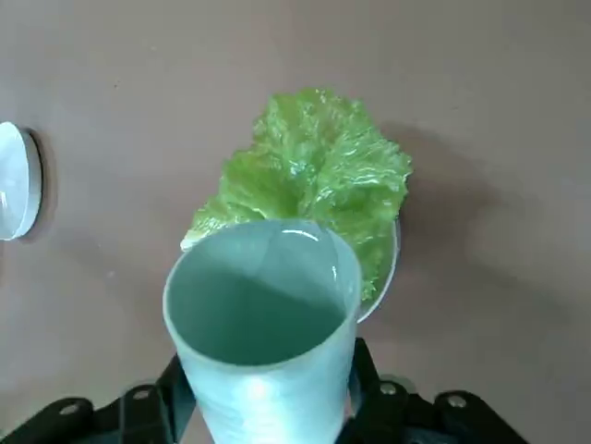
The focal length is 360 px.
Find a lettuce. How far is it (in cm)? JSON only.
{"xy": [319, 162], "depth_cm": 20.6}
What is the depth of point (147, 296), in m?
0.392
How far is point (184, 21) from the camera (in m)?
0.348
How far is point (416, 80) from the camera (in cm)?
22.9
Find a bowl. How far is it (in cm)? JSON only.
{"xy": [19, 154], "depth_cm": 53.6}
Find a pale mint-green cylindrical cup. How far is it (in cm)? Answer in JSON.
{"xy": [263, 296], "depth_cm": 15.7}
